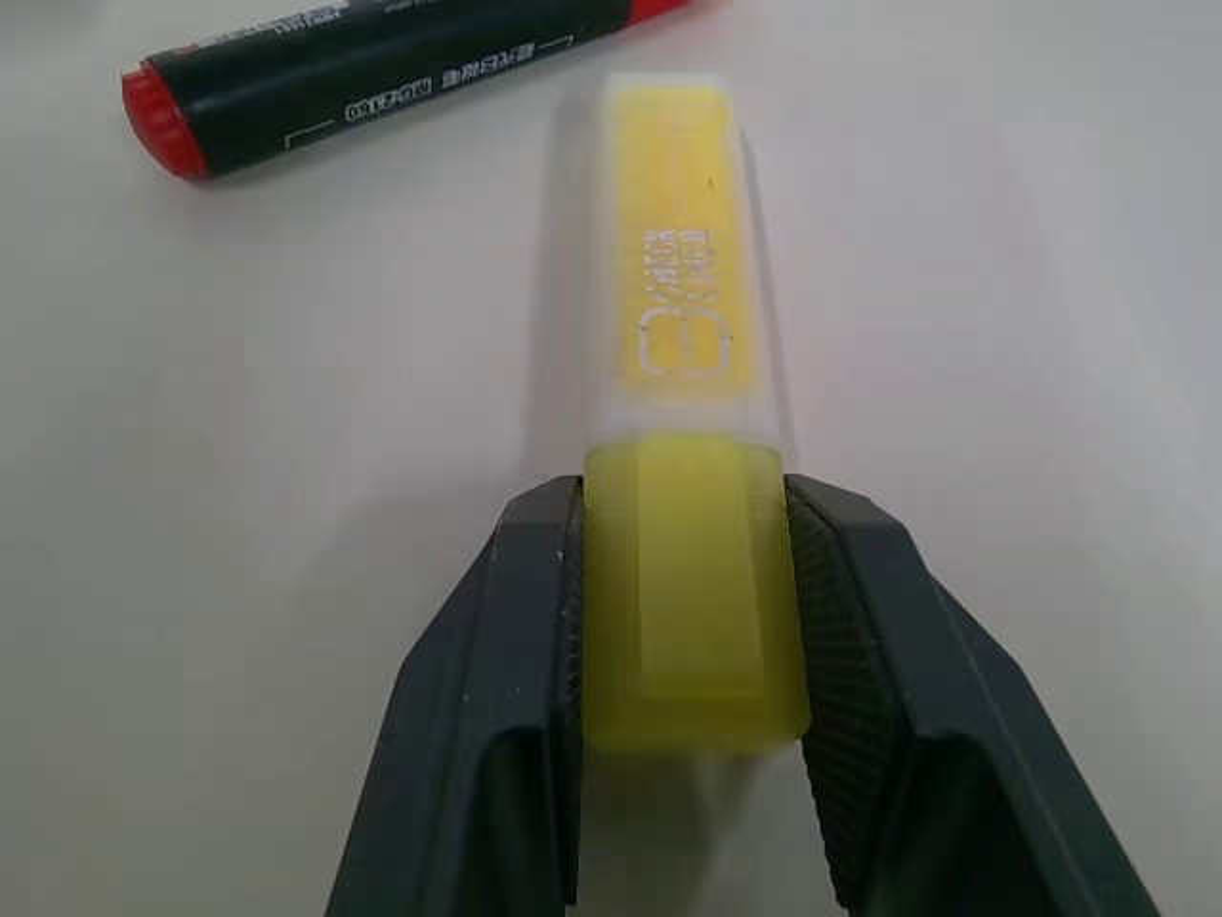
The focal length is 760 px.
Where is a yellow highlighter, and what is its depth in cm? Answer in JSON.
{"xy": [694, 640], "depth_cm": 7.6}
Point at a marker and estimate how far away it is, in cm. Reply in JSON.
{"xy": [222, 104], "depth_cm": 11.4}
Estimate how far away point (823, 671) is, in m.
0.072
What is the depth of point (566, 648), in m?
0.064
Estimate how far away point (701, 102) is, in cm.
12.3
